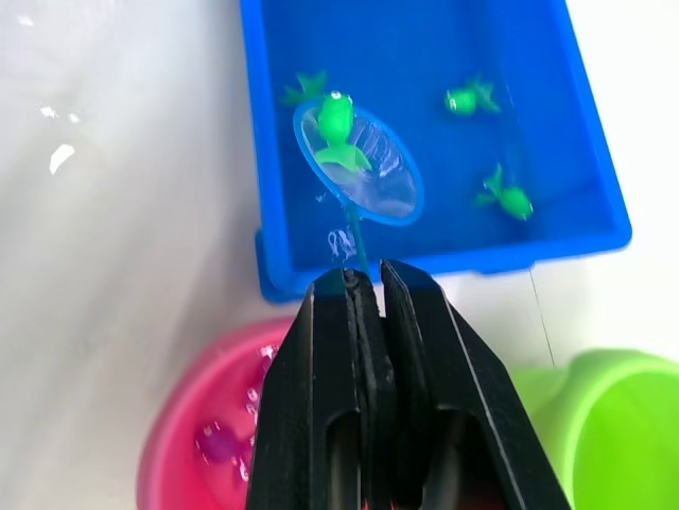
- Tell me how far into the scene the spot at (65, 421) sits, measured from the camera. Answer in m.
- Roughly 0.204 m
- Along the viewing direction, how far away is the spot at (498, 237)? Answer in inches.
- Roughly 10.8 in
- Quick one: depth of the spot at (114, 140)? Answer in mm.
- Roughly 242 mm
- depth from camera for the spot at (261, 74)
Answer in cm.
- Roughly 20.8 cm
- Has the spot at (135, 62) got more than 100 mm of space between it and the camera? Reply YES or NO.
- YES
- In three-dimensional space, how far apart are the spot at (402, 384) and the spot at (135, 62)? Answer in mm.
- Roughly 274 mm
